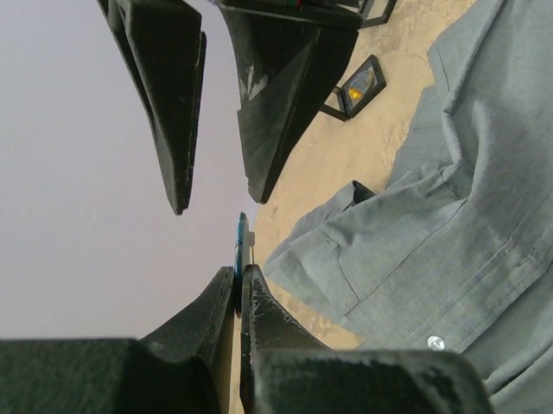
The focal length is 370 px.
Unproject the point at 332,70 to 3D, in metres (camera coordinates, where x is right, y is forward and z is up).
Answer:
(0.021, 0.142, 0.052)

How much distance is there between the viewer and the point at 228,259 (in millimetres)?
733

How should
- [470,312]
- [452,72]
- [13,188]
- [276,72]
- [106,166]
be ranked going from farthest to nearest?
[106,166], [13,188], [452,72], [470,312], [276,72]

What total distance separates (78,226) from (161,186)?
6.16 inches

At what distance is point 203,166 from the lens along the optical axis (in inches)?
28.56

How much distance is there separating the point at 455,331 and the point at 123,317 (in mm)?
552

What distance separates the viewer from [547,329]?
23.0cm

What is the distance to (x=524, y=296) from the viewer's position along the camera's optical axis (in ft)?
0.82

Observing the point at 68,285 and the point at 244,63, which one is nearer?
the point at 244,63

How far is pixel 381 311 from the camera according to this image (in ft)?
0.92

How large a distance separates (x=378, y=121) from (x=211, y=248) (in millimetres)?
392

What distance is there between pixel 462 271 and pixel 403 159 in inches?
8.14

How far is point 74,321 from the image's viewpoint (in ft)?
1.94

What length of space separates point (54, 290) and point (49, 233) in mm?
93

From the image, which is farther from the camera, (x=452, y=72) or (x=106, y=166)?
(x=106, y=166)

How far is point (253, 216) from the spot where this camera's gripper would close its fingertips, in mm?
602

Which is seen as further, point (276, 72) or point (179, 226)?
point (179, 226)

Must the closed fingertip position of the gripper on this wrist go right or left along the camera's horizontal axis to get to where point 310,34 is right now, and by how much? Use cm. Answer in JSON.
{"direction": "right", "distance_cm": 2.6}

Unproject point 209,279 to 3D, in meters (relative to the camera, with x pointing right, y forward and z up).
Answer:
(-0.130, 0.711, -0.139)

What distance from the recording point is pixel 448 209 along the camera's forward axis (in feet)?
0.91

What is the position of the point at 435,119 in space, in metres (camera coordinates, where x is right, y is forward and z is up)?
(0.173, 0.412, 0.096)

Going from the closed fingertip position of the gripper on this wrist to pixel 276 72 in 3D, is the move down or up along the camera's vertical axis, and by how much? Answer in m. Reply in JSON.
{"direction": "up", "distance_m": 0.079}

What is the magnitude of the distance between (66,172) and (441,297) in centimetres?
59.4

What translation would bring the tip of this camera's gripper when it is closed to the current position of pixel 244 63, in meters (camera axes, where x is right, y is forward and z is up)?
(0.000, 0.016, 0.090)

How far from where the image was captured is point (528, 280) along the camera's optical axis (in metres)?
0.25

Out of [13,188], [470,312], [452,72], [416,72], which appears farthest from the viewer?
[13,188]

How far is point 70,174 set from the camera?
0.61 m
